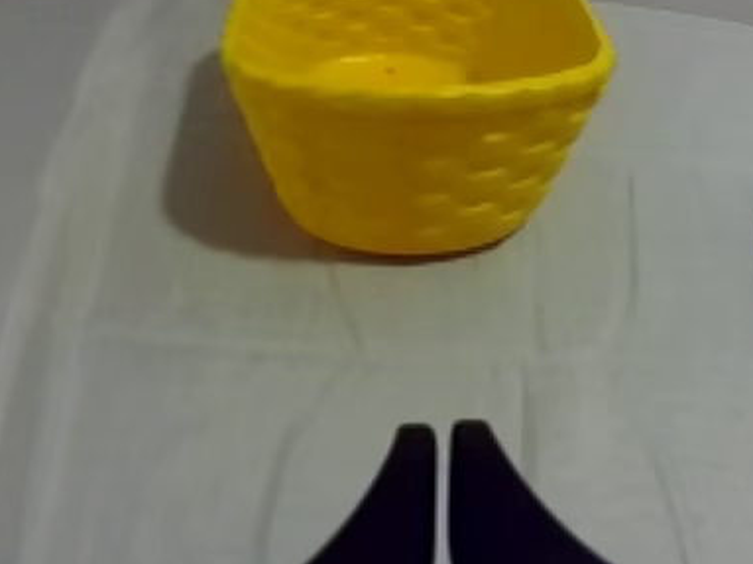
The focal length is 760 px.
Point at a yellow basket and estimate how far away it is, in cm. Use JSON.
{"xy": [417, 52], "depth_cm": 53.5}
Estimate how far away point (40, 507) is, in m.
0.278
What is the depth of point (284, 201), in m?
0.390
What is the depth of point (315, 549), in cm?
28.1
